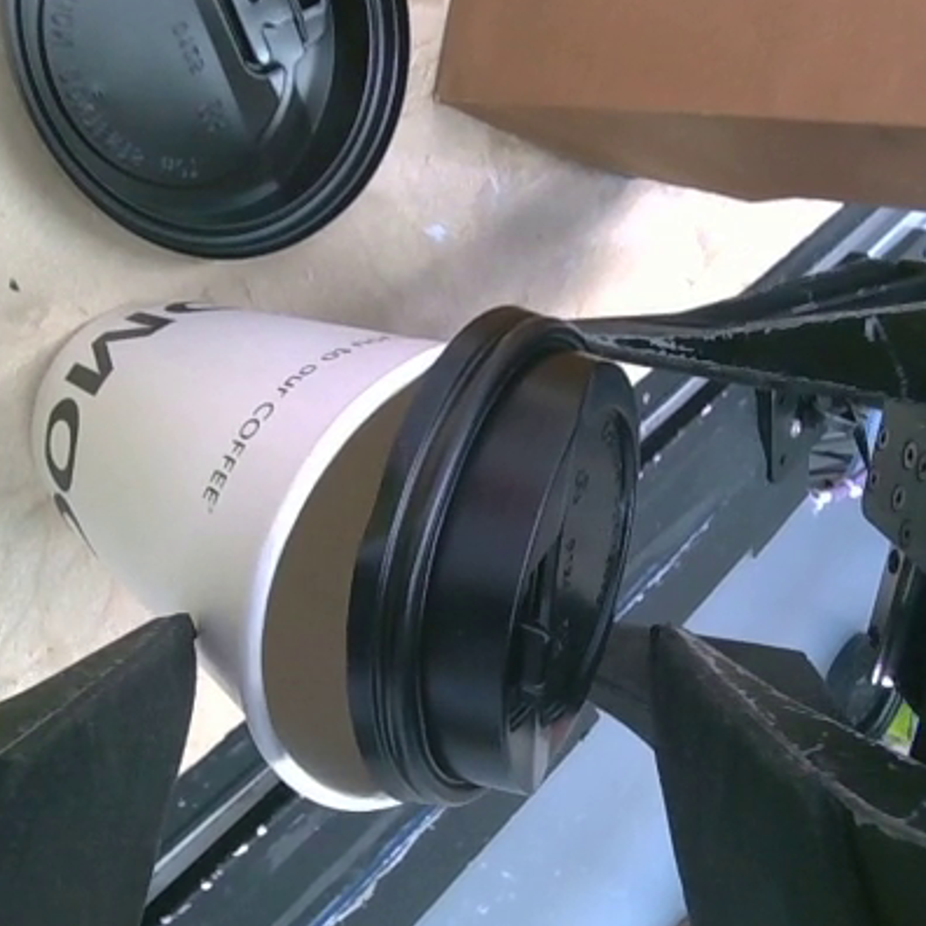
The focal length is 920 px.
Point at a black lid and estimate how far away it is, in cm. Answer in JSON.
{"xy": [211, 64], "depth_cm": 20.5}
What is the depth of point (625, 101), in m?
0.221
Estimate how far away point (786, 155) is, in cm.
22.5
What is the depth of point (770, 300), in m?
0.207
